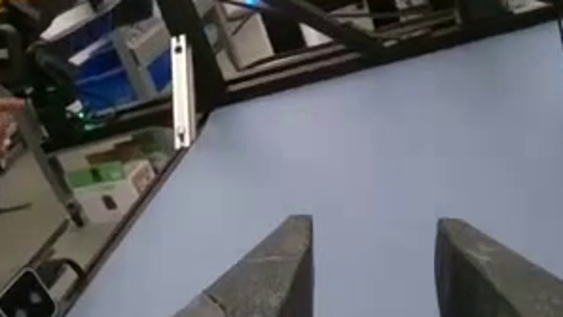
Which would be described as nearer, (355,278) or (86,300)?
(355,278)

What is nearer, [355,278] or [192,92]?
[355,278]

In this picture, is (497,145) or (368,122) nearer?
(497,145)

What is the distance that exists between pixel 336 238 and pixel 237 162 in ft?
0.72

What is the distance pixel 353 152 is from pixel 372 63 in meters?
0.26

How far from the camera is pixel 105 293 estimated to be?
472 mm

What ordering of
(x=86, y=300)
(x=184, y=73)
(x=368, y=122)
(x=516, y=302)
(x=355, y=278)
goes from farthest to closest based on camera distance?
1. (x=184, y=73)
2. (x=368, y=122)
3. (x=86, y=300)
4. (x=355, y=278)
5. (x=516, y=302)

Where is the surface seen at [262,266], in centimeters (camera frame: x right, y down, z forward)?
(-0.2, 1.5, 8.4)

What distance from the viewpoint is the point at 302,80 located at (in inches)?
30.86

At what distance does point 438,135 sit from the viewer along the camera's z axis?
20.56 inches

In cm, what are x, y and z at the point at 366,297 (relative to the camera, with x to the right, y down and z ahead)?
(4.9, 7.9, 35.1)

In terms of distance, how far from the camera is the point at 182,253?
18.91 inches

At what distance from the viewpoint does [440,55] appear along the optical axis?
0.71 metres

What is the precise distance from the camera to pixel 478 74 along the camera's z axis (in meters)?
0.62

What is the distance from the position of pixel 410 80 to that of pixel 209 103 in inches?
11.46

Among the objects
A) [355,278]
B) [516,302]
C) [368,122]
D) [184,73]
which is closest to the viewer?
[516,302]

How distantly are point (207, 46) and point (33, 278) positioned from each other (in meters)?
0.41

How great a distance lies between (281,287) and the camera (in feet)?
0.25

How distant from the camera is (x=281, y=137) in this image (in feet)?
2.09

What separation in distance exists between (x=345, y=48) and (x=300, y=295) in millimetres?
723

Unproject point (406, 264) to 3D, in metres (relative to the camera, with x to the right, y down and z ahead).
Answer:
(0.075, 0.064, 0.367)

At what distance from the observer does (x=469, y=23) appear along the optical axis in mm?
726

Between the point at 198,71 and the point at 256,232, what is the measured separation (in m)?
0.39
